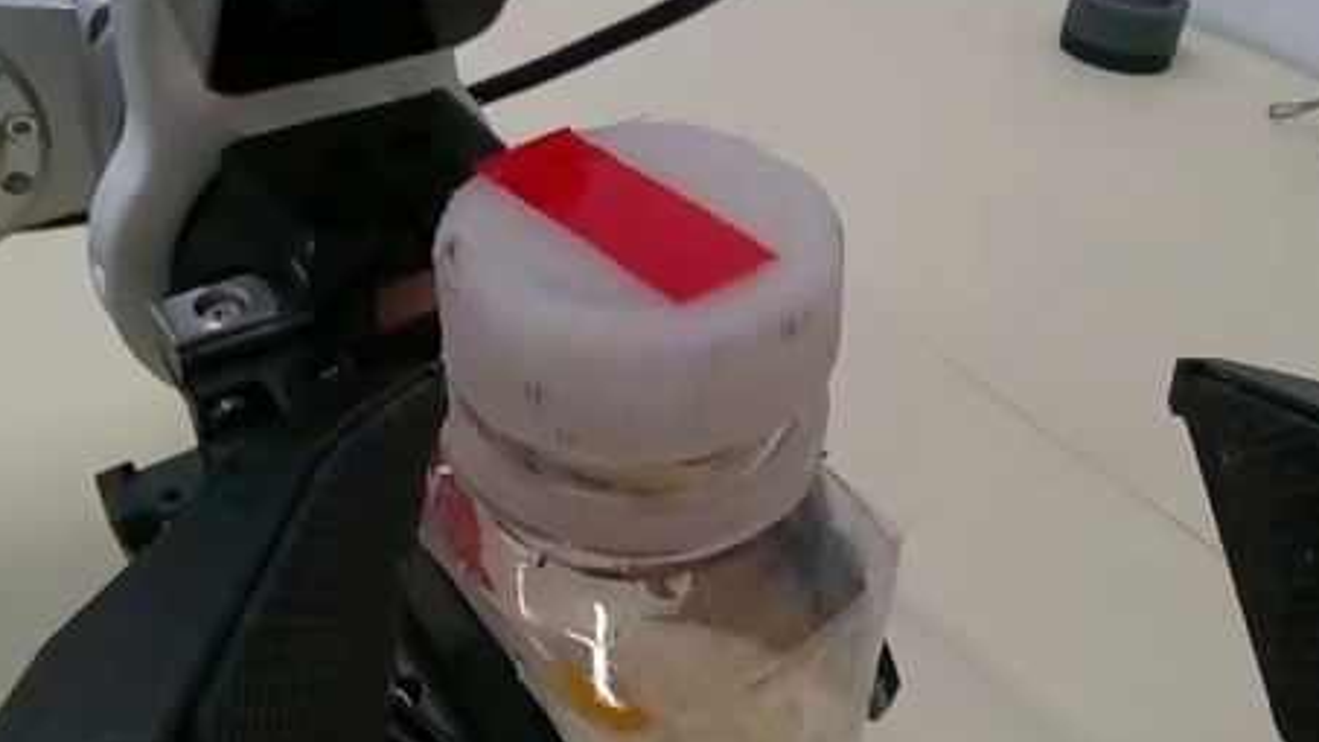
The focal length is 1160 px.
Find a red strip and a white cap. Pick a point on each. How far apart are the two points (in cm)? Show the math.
Red strip: at (656, 231), depth ≈ 11.7 cm
White cap: at (577, 362), depth ≈ 10.4 cm
Gap in the image plane ≈ 1.4 cm
Depth gap = 11.7 − 10.4 = 1.3 cm
Distance = √(gap in the image plane² + depth gap²) = √(1.4² + 1.3²) = 1.9 cm
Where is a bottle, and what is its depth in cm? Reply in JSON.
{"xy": [636, 513], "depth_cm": 11.4}
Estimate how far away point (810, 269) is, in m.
0.114
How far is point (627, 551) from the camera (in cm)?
11.7
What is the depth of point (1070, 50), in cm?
65.7
